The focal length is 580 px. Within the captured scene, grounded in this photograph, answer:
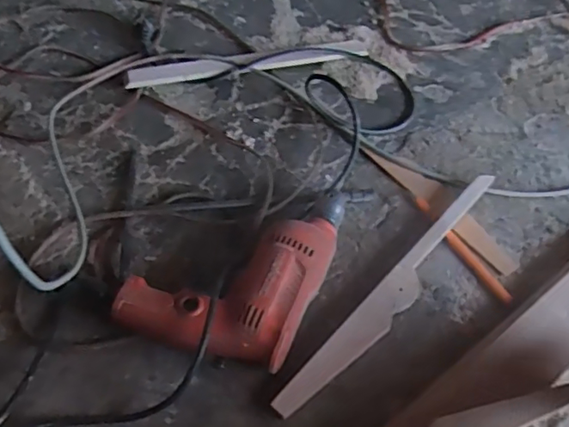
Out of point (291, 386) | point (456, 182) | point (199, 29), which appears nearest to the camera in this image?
point (291, 386)

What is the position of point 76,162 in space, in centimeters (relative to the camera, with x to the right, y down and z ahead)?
(-25.4, -6.2, 70.5)

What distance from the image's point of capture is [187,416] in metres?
0.52

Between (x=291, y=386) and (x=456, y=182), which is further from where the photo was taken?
(x=456, y=182)

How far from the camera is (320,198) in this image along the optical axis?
0.66 meters

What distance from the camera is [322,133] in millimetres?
744

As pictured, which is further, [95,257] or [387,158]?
[387,158]

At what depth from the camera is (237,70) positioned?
79.1 cm

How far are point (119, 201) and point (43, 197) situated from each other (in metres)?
0.09

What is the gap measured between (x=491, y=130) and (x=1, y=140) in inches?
24.59

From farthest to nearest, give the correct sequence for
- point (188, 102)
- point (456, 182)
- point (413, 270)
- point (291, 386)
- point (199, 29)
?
point (199, 29), point (188, 102), point (456, 182), point (413, 270), point (291, 386)

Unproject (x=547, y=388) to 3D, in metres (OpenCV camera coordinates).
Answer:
(0.232, 0.155, 0.512)

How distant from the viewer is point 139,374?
53.9cm

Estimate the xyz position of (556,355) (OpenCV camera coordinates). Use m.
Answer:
(0.251, 0.131, 0.535)

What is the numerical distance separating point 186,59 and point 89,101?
0.472 feet

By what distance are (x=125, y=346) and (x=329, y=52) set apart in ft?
1.66

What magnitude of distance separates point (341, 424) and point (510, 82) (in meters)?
0.55

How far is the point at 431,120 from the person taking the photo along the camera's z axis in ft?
2.53

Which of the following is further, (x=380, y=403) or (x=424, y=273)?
(x=424, y=273)

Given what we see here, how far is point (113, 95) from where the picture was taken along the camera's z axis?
0.77 m

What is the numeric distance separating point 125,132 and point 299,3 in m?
0.37

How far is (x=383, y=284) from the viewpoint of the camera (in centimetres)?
58.3

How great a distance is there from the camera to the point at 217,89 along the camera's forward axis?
786 millimetres
